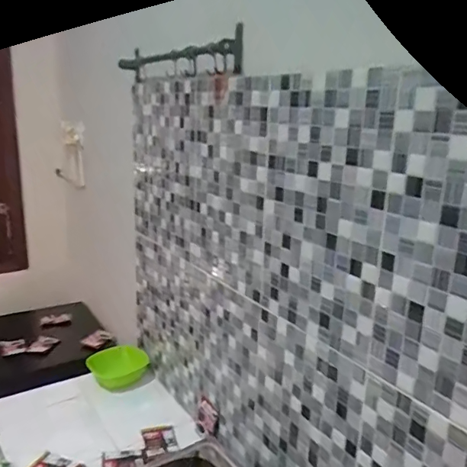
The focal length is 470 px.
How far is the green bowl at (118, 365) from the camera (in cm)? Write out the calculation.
Edge pixels: (85, 363), (150, 363)
Actual span ≈ 17.8 cm
Apparent span = 150 − 85 = 65 px
Depth = focal length × actual span ÷ apparent span = 470 × 17.8 ÷ 65 = 128.7 cm
